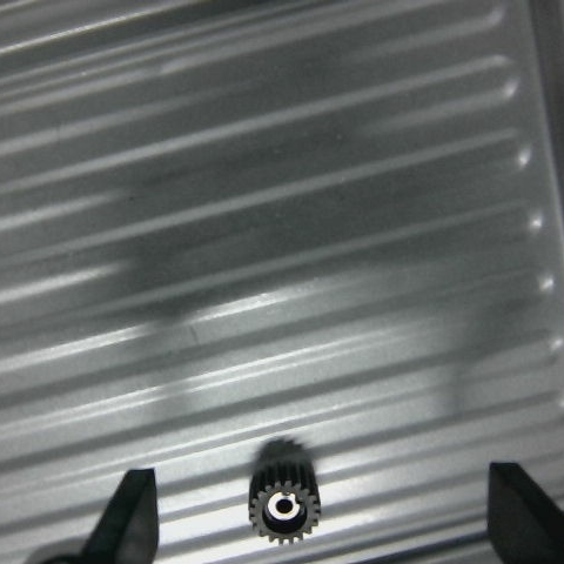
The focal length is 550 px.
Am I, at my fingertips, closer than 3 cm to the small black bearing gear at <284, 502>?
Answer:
yes
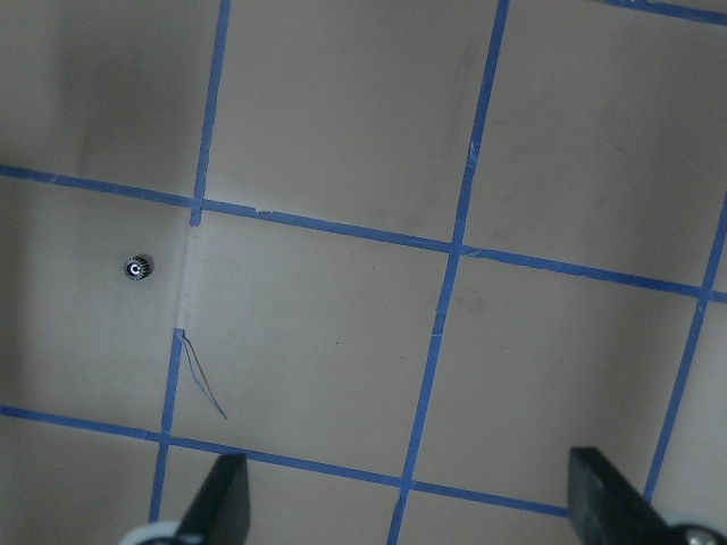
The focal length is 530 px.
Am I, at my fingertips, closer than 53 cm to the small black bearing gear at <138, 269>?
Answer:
yes
